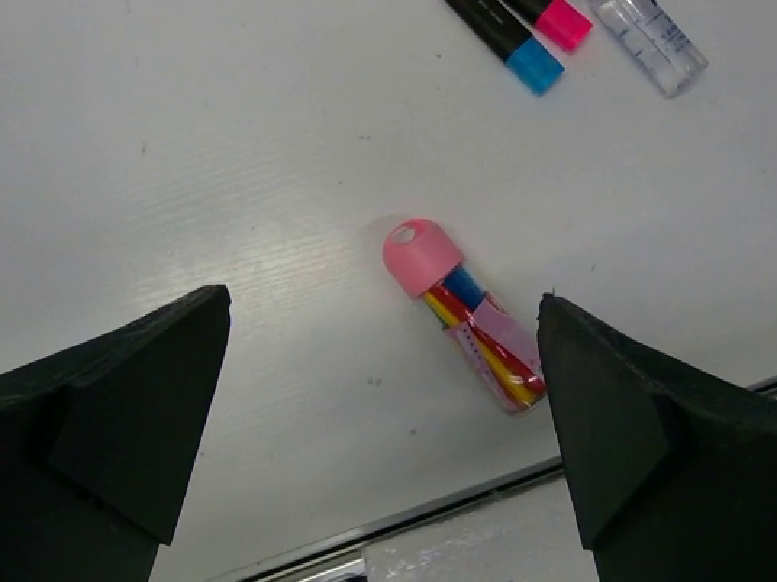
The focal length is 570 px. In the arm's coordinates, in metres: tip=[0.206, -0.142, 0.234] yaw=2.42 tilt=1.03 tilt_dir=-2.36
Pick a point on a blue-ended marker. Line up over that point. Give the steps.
Blue-ended marker: pixel (508, 38)
Going straight down, the gripper lands at: (359, 315)
Error right in the picture ≈ 0.095 m
Error up in the picture ≈ 0.184 m
Picture right, in the arm's axes = (cos(yaw), sin(yaw)) = (cos(2.42), sin(2.42)) = (-0.751, 0.661)
Picture up, in the arm's axes = (-sin(yaw), cos(yaw)) = (-0.661, -0.751)
Move = error right · picture right + error up · picture up = 0.095 · (-0.751, 0.661) + 0.184 · (-0.661, -0.751) = (-0.193, -0.075) m
New position = tip + move = (0.206, -0.142) + (-0.193, -0.075) = (0.013, -0.217) m
Length of the move = √((-0.193)² + (-0.075)²) = 0.207 m
Lined up to begin with (within 0.02 m)? 0.207 ≥ 0.02, so no
